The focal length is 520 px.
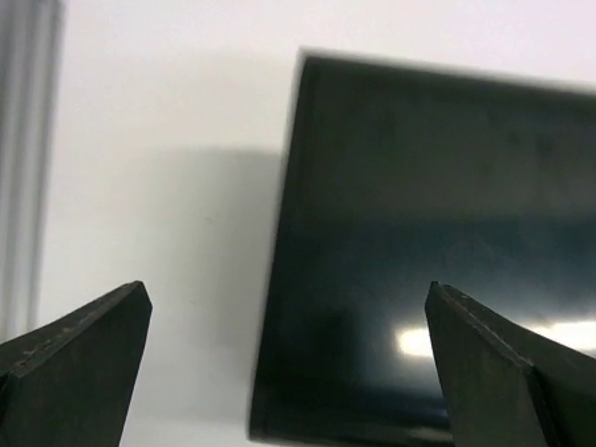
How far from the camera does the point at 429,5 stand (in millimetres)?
464

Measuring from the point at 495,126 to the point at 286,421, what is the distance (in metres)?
0.164

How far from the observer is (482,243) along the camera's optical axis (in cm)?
22.9

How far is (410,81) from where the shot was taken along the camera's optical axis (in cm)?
25.0

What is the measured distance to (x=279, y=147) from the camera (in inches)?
17.13

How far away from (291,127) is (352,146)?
1.16 inches

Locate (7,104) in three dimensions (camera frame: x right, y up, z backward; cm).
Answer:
(-28.2, 11.6, -50.8)

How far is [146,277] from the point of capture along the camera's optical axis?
0.411 metres

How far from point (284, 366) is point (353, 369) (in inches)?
1.14

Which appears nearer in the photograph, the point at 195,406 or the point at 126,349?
the point at 126,349

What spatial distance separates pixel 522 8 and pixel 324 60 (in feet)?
1.001

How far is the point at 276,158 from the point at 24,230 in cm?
21.6

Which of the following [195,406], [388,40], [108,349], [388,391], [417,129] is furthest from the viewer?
[388,40]

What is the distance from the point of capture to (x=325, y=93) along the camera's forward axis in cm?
24.7

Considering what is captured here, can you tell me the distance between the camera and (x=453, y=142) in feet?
0.790

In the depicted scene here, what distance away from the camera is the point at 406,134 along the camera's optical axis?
0.242 meters

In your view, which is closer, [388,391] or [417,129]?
[388,391]

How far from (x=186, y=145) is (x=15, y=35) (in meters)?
0.220

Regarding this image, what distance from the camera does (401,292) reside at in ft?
0.736

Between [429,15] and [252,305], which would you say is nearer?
[252,305]

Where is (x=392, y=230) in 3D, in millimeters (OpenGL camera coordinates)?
(42, -3, -231)

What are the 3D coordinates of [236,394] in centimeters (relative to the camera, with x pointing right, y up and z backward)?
(-4.6, -12.9, -39.1)

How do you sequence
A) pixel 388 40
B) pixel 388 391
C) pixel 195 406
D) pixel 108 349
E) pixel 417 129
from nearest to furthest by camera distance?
pixel 108 349, pixel 388 391, pixel 417 129, pixel 195 406, pixel 388 40
